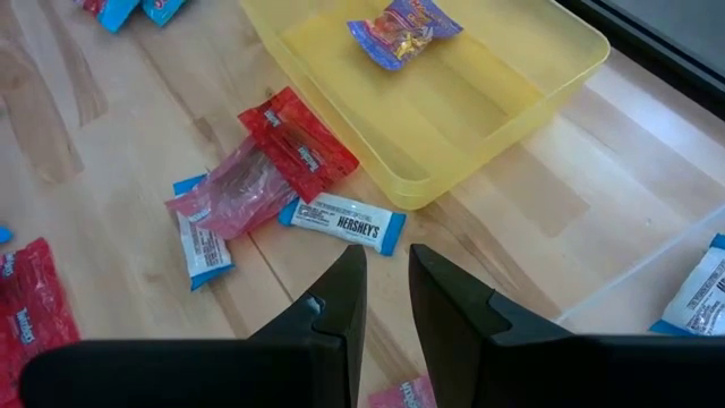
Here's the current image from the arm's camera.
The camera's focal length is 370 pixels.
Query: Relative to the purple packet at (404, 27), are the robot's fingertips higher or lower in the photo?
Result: Lower.
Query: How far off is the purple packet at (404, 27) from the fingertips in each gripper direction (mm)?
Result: Right 29 mm, up 87 mm, forward 280 mm.
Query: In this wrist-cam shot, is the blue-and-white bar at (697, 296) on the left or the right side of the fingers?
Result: Right.
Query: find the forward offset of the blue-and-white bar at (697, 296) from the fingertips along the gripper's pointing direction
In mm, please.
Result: 96 mm.
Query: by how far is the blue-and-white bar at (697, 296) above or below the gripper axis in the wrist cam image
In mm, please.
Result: Down 78 mm.
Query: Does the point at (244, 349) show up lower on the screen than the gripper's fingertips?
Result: Yes.
